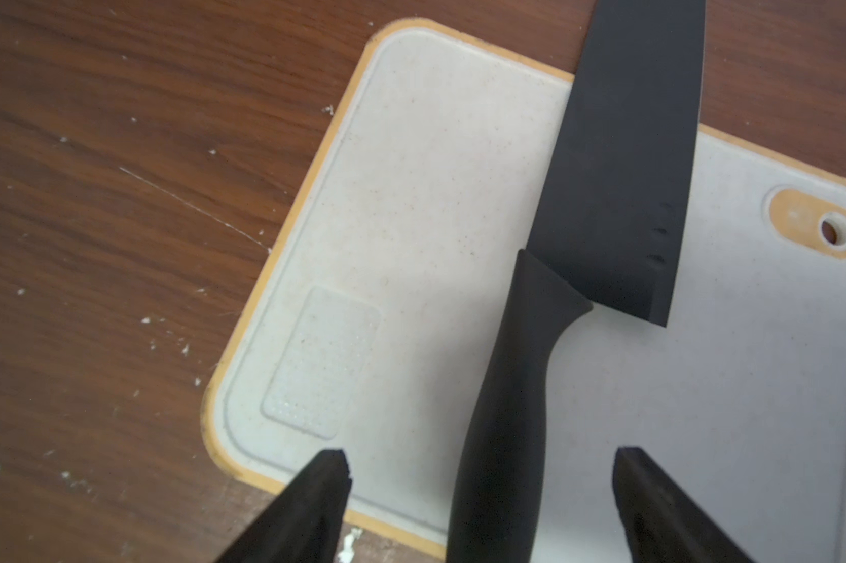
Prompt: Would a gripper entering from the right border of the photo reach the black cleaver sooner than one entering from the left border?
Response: Yes.

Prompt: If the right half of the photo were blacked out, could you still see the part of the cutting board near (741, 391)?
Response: No.

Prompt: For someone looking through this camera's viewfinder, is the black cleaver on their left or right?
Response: Right.

